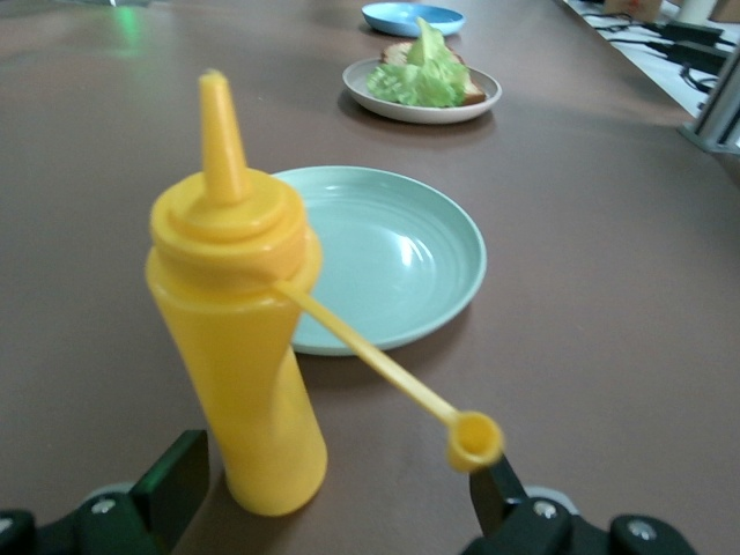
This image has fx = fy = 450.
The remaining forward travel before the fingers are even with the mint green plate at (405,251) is one hundred seventy-eight millimetres.
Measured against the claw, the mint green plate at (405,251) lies right.
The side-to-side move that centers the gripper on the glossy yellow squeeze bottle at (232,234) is twenty-one millimetres to the left.
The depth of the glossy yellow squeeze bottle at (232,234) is ninety-nine millimetres.
